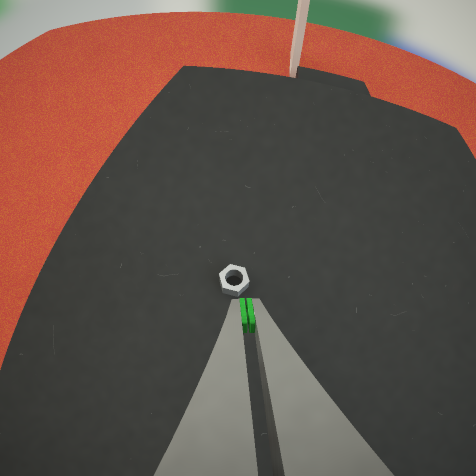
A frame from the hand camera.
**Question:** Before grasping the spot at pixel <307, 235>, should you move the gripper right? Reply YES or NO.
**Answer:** YES.

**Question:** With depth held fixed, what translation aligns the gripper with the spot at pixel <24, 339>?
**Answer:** 16.6cm to the left and 6.5cm down.

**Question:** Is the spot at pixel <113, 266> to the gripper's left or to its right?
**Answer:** Left.

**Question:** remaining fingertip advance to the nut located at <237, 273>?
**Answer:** ~8.2cm.

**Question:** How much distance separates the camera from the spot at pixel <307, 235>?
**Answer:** ~22.9cm.

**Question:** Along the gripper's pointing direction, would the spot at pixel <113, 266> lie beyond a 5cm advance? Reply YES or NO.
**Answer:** YES.

